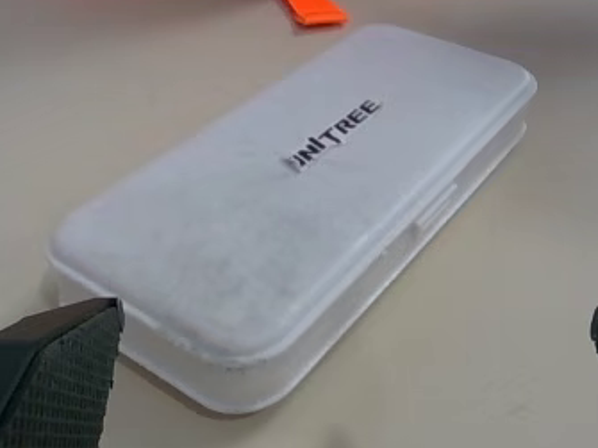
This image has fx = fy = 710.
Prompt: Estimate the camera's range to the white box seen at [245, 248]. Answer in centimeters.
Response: 18.4 cm

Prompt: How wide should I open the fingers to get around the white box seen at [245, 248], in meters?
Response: 0.076 m

